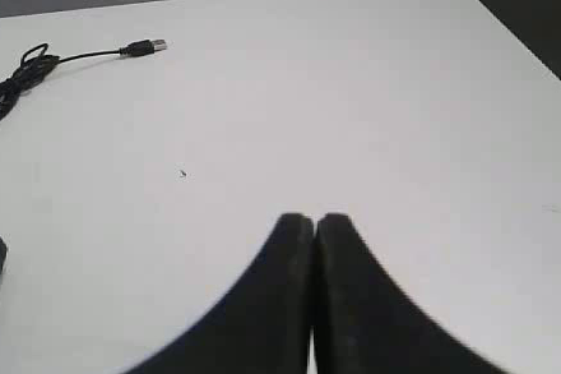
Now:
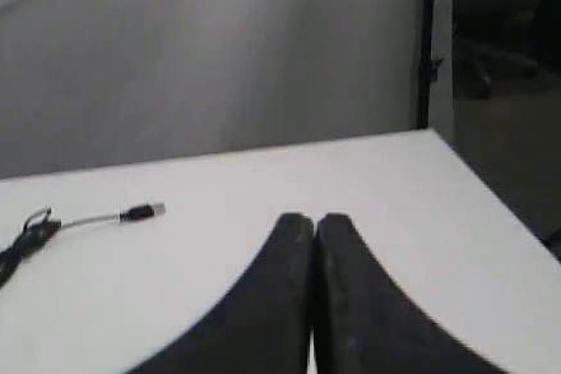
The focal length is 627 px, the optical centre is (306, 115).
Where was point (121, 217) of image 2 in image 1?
[122, 53]
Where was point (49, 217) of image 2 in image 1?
[45, 52]
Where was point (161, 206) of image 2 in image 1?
[162, 43]
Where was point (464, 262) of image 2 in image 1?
[474, 91]
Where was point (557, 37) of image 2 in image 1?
out of view
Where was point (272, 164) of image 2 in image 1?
[275, 0]
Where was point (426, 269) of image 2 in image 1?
[434, 99]
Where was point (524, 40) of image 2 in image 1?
out of view
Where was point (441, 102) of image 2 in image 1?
out of view
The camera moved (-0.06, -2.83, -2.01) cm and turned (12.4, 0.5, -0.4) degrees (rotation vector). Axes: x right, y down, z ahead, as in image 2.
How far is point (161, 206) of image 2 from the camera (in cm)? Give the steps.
Same point in image 1: (162, 43)
Lens distortion: small
With the camera's turn undone = (162, 43) rotated by (-12.4, -0.5, 0.4) degrees = (156, 178)
Disparity in y = 178 - 206 = -28 px
Pixels from centre = 178 - 115 = 63 px
Depth = (focal length * move down - pixels from centre * move ahead) / disparity = (627 * (-2.83) - 63 * (-2.01)) / (-28) = (-1774.41 - (-126.63)) / (-28) = -1647.78 / (-28) = 58.8 cm
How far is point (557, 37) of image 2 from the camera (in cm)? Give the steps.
Same point in image 1: out of view, so can't triangulate
Estimated depth: about 307.7 cm
